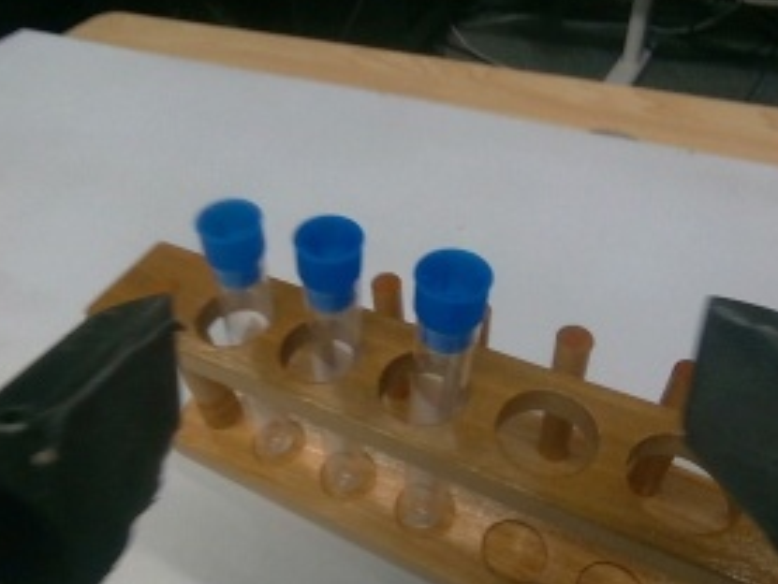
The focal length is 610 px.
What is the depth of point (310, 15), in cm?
153.2
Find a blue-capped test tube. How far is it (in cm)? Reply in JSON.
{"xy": [456, 276], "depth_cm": 12.7}
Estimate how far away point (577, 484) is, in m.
0.13
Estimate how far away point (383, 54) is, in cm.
51.4
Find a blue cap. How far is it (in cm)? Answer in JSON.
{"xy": [327, 240], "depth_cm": 14.0}
